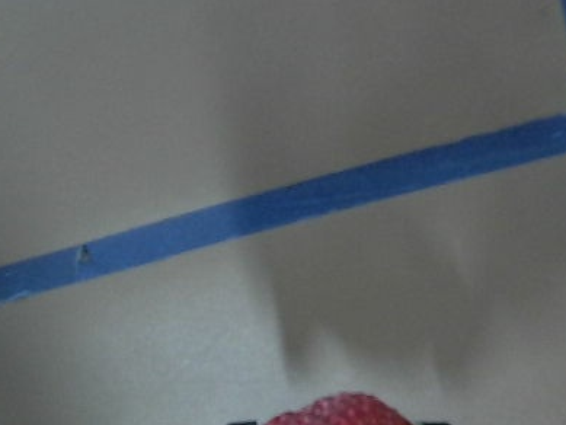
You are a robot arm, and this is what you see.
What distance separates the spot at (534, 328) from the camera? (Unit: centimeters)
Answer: 17.4 cm
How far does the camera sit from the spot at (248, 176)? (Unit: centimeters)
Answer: 17.5 cm
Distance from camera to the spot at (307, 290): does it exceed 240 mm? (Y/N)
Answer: N
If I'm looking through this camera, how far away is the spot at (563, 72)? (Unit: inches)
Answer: 6.4 in
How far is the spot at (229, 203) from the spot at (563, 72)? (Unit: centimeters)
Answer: 8.9 cm
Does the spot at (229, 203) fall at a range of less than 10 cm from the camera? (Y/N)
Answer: N
